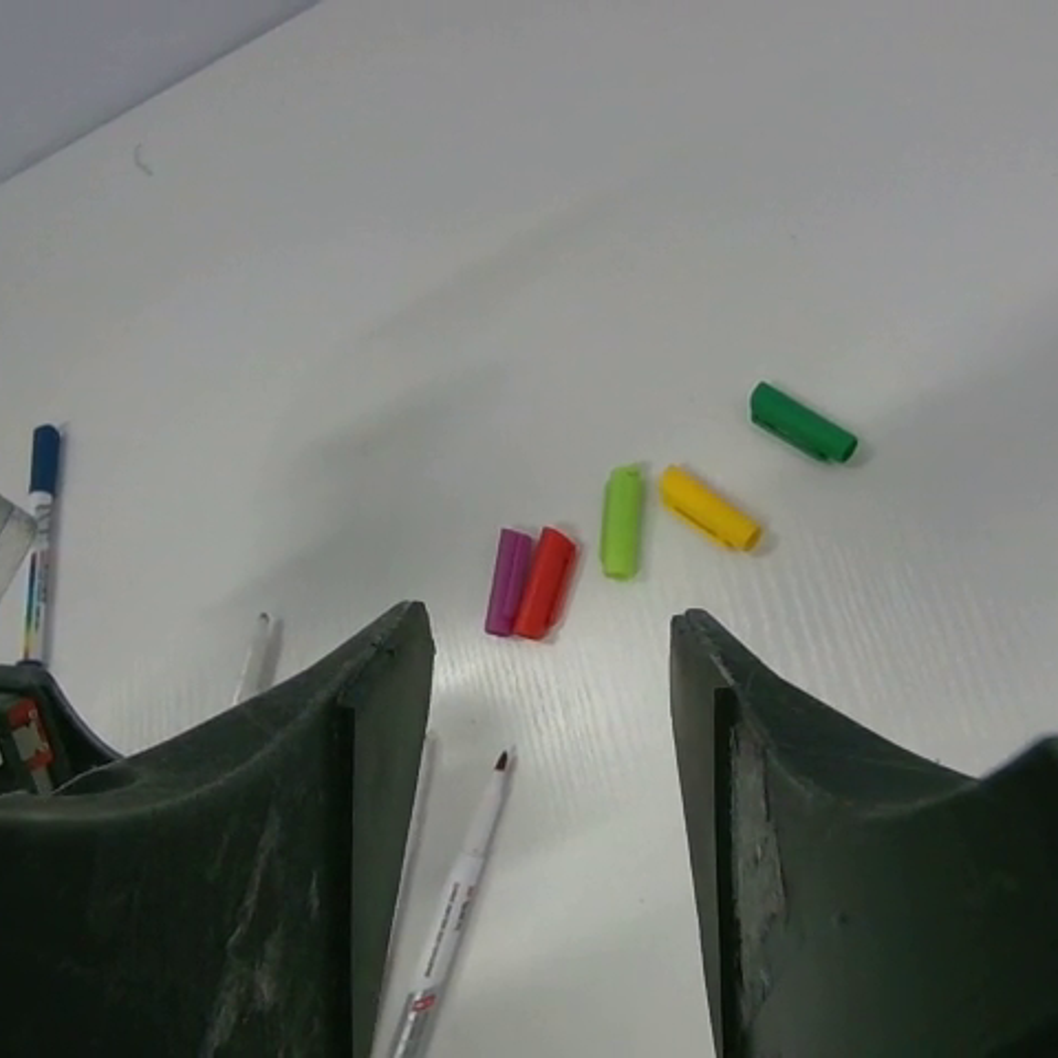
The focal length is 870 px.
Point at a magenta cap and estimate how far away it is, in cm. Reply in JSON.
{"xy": [514, 545], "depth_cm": 33.0}
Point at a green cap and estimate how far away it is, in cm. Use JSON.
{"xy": [790, 419], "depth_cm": 30.9}
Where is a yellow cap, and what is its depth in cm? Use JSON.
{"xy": [686, 494], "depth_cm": 31.2}
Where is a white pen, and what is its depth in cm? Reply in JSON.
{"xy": [426, 992], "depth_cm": 28.1}
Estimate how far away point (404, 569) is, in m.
0.35
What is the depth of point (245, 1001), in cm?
7.3
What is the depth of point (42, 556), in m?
0.43
